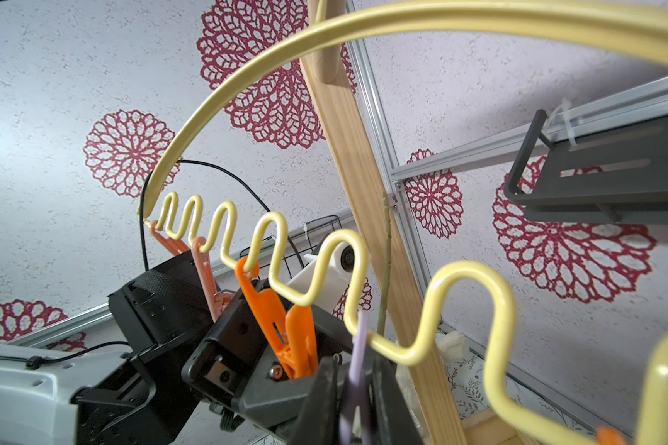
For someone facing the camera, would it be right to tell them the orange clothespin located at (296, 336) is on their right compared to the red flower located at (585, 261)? yes
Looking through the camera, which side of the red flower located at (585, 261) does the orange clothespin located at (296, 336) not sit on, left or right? right
